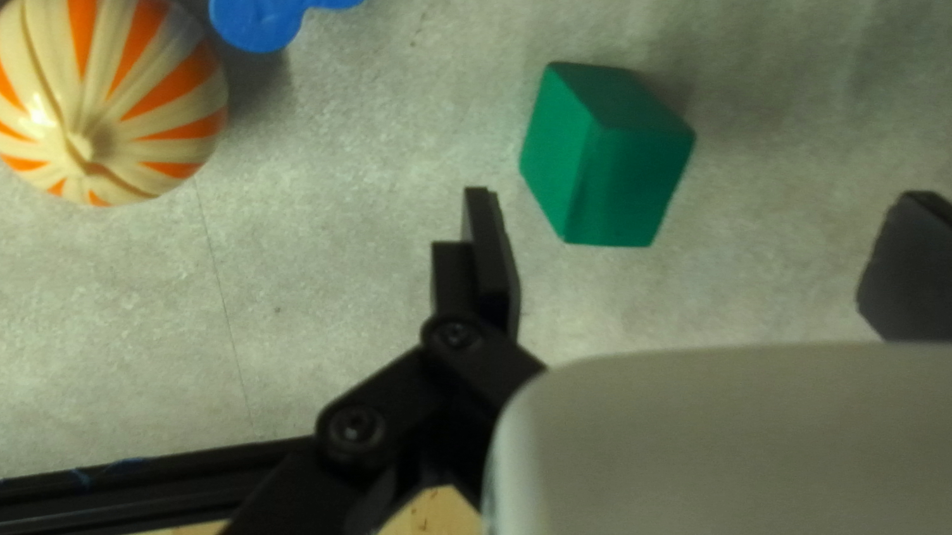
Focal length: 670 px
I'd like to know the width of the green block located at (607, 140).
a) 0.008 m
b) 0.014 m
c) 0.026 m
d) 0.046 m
d) 0.046 m
